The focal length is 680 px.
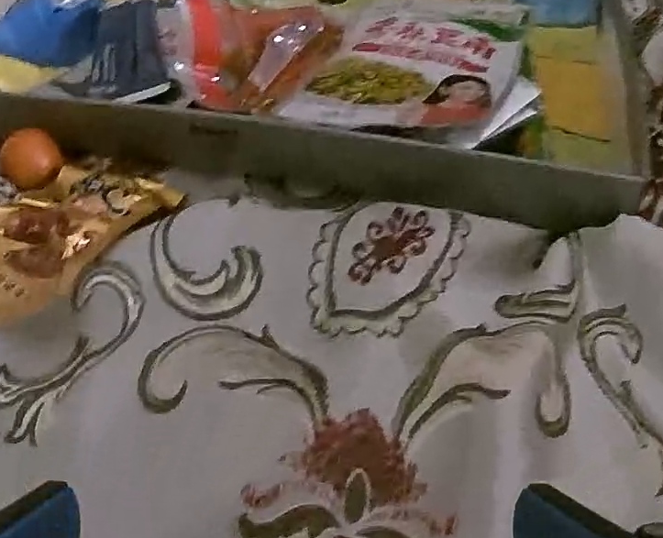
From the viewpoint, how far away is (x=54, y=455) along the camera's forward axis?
0.657ft

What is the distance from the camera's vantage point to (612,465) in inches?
7.85

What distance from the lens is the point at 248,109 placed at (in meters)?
0.29

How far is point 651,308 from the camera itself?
23.7cm

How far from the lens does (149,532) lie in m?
0.19

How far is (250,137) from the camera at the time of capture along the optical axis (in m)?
0.28

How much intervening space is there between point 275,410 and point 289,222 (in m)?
0.08

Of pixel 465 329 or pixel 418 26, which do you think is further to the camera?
pixel 418 26

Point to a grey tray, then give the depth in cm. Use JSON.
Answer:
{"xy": [290, 157], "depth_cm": 28.4}

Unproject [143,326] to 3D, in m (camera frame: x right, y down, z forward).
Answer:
(-0.067, 0.020, 0.235)

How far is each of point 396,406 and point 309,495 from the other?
41mm

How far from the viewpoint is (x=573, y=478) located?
0.20 meters

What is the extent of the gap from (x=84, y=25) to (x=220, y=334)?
0.27 m

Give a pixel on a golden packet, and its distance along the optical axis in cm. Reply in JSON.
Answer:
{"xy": [39, 248], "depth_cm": 24.8}

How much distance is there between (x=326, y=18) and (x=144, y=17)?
11.2cm

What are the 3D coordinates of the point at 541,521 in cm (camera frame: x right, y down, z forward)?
(3.7, 4.4, 11.0)

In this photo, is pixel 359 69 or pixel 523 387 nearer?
pixel 523 387

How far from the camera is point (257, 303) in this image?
0.791 feet

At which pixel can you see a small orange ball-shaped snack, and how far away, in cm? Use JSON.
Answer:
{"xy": [31, 157], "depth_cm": 29.2}
